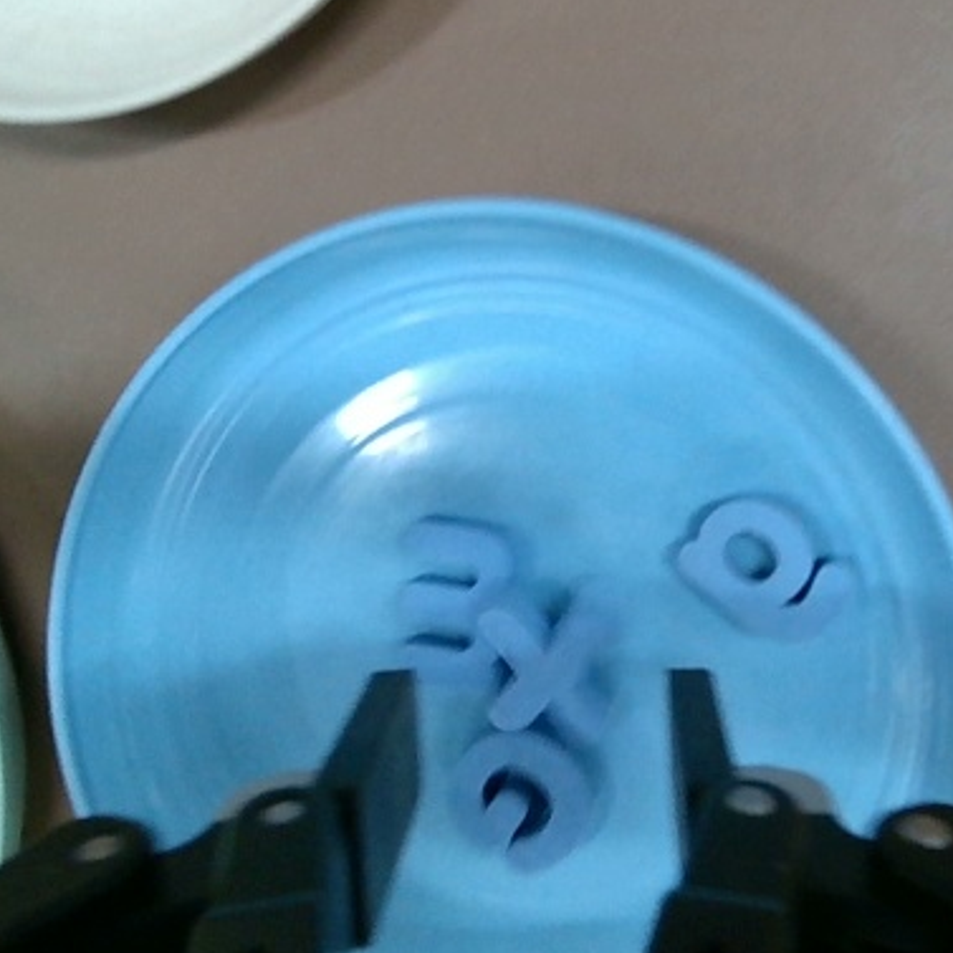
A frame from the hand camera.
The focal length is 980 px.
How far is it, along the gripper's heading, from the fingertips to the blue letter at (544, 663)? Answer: Approx. 43 millimeters
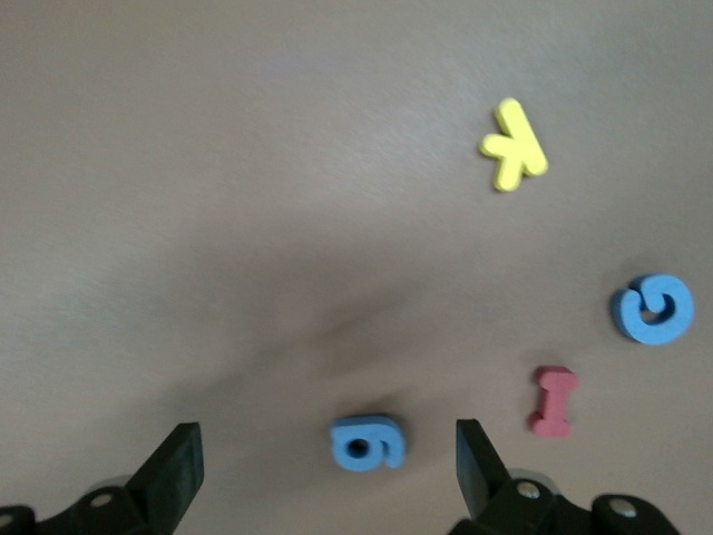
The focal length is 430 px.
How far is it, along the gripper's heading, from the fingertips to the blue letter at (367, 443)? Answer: Approx. 38 millimeters
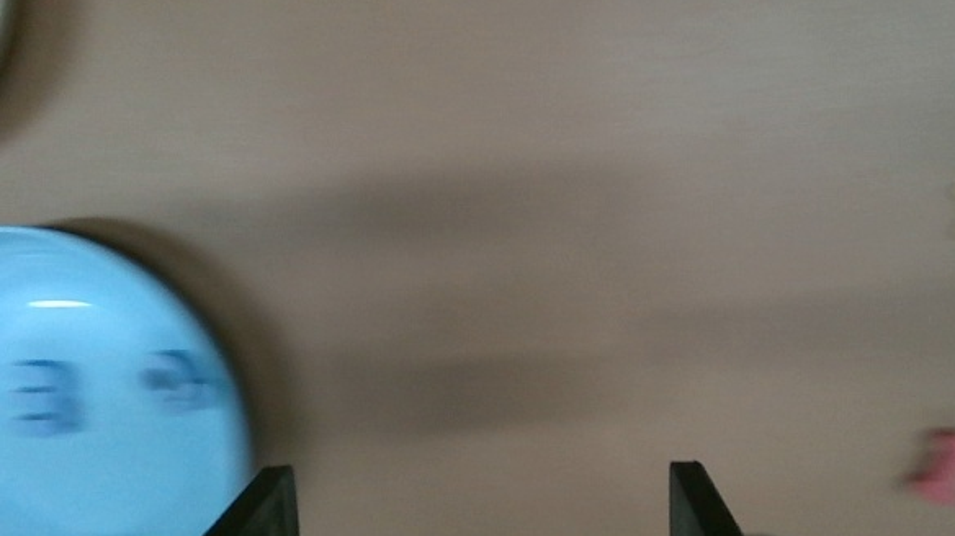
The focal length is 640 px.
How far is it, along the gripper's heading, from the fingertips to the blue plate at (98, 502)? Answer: Approx. 138 millimeters
